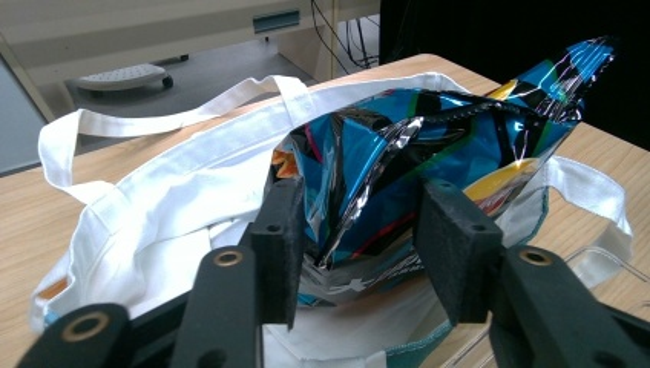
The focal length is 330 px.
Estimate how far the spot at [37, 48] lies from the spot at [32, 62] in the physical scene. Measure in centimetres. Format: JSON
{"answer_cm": 4.9}
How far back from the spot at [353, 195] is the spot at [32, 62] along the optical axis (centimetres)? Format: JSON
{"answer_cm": 96.6}
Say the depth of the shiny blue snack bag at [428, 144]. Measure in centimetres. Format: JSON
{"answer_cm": 9.0}
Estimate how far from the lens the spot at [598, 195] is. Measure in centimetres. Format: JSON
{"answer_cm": 19.2}
